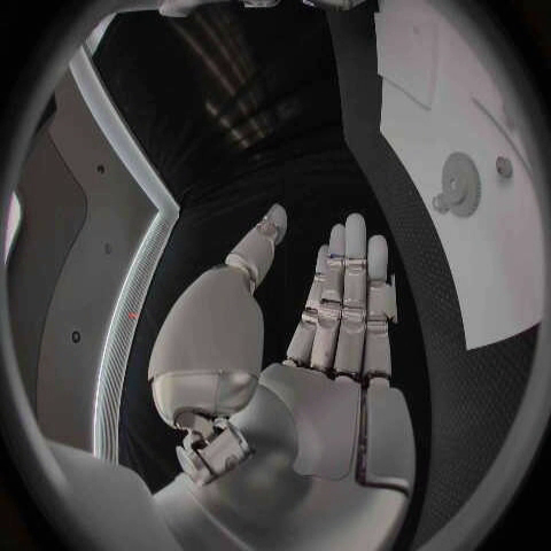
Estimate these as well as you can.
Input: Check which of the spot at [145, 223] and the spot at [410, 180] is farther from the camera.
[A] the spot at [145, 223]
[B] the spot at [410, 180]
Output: [A] the spot at [145, 223]
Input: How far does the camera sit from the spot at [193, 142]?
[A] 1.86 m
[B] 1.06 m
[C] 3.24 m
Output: [B] 1.06 m
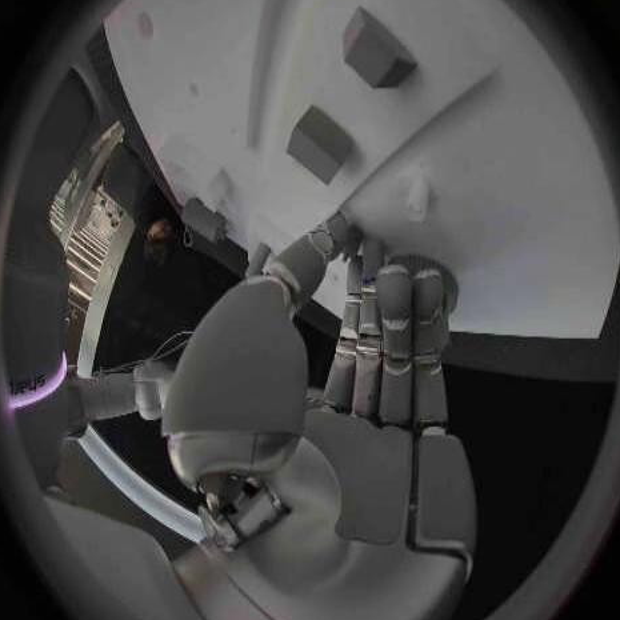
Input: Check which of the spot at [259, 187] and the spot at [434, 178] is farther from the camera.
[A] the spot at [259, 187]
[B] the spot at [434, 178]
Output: [A] the spot at [259, 187]
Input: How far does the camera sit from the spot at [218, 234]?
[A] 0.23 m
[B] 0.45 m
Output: [A] 0.23 m
